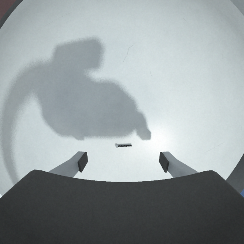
fingertip move to the bolt @ (128,145) (L/R, U/D, F/B): Right by 0.006 metres, up by 0.001 metres, forward by 0.031 metres.
